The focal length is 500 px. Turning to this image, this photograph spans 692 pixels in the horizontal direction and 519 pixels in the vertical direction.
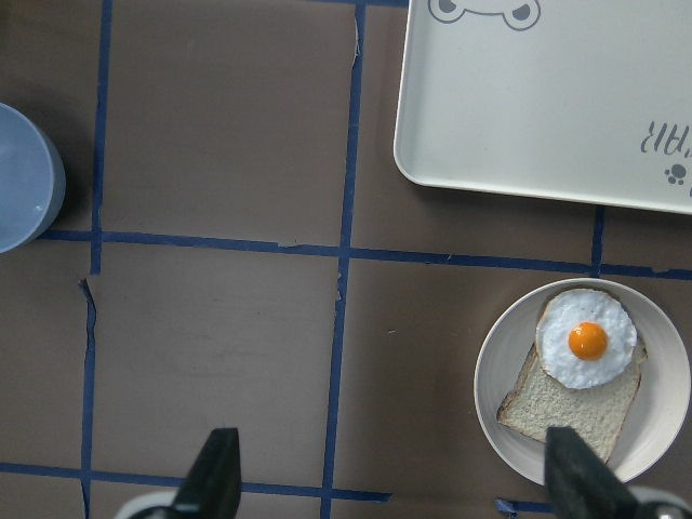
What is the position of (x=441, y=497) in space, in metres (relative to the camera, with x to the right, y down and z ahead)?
(0.091, 0.232, 0.491)

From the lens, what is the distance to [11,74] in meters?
0.479

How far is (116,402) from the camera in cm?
49.2

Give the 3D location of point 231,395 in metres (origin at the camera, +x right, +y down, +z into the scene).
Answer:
(-0.114, 0.131, 0.490)

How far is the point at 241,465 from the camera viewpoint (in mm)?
493

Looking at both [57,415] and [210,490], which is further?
[57,415]

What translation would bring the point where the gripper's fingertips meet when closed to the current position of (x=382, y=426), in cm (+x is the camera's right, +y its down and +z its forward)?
(2.0, 10.4, 32.9)

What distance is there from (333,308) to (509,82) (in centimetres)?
27.1

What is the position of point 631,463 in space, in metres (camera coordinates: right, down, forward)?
(0.263, 0.188, 0.465)

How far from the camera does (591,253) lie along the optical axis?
0.479m

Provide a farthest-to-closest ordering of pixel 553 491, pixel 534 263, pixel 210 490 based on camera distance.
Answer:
pixel 534 263
pixel 553 491
pixel 210 490

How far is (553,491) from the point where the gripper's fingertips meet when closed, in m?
0.049

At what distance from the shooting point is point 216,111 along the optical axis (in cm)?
47.8

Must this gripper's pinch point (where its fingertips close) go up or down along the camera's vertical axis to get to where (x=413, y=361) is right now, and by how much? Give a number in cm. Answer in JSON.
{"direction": "down", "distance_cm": 4.0}

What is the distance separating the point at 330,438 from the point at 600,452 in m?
0.253

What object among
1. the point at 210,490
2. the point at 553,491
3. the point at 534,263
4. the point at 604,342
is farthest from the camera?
the point at 534,263

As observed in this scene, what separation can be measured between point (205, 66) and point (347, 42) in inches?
5.36

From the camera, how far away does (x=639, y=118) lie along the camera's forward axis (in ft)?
1.544

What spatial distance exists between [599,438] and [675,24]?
39.4cm

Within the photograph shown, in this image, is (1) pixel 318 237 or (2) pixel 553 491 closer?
(2) pixel 553 491

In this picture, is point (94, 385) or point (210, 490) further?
point (94, 385)

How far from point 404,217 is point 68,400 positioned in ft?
1.231

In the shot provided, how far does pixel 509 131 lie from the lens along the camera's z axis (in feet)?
1.551

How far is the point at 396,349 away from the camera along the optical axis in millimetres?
486

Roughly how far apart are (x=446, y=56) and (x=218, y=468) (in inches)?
17.38

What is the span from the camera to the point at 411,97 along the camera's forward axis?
1.551 feet

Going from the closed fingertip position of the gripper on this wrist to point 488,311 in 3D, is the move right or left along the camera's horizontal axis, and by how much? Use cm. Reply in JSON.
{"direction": "right", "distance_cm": 12.1}
